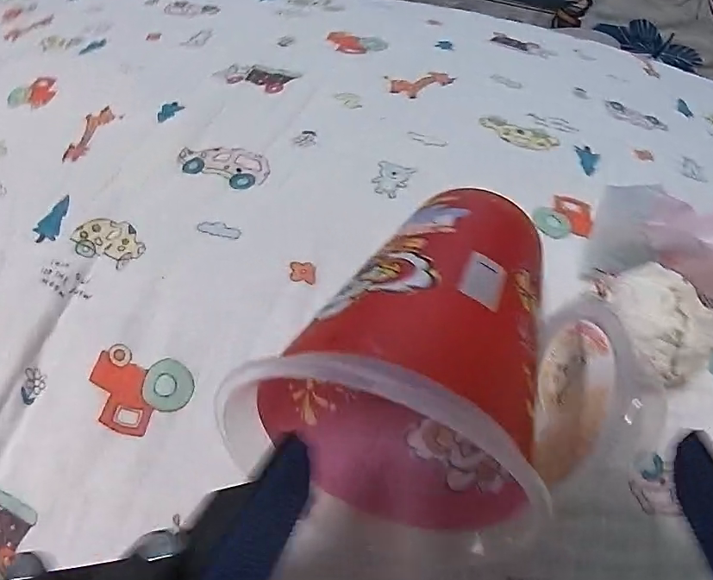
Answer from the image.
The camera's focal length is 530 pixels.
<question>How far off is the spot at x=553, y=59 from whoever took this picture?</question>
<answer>383 mm</answer>
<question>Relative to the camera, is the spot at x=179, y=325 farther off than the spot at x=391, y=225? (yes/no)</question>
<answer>no</answer>
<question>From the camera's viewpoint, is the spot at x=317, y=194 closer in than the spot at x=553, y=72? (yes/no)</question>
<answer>yes</answer>
